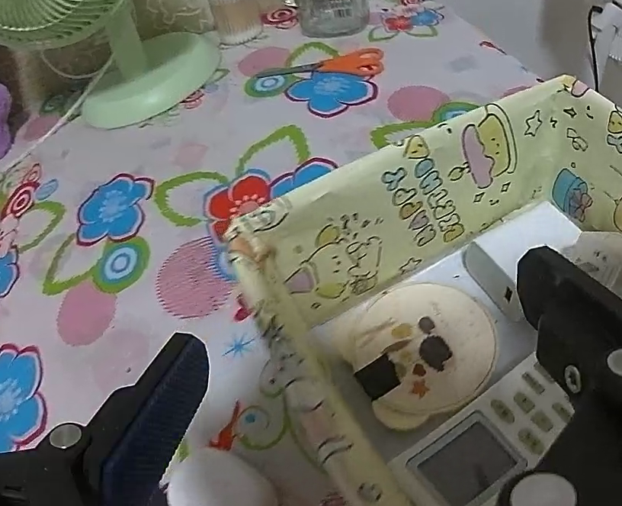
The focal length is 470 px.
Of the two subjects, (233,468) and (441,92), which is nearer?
(233,468)

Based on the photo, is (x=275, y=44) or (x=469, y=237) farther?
(x=275, y=44)

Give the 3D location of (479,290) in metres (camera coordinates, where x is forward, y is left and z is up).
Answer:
(0.246, -0.092, -0.022)

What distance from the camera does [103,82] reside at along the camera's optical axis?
18.63 inches

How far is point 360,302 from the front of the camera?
0.807 feet

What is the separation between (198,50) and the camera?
0.477m

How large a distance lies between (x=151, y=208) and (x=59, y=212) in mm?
106

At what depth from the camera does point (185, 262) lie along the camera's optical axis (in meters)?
0.314

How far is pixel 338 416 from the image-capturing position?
13.3 centimetres

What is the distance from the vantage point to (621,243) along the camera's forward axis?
7.32 inches

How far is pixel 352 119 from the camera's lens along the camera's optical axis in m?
0.373

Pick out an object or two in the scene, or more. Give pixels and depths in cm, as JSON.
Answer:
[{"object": "white earbud case", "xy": [220, 504], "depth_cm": 19.2}, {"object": "white remote control", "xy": [472, 455], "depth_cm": 17.7}, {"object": "round cream compact", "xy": [426, 348], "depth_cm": 22.2}, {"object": "yellow cartoon-print storage box", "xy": [426, 188], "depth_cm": 21.2}]

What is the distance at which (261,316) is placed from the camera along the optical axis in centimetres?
15.7

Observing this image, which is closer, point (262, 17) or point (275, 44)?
point (275, 44)

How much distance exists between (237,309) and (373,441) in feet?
0.386

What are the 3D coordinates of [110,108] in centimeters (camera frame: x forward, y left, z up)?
(44.3, 21.4, 14.3)

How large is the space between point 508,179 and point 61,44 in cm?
39.7

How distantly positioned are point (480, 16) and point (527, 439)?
2.244 ft
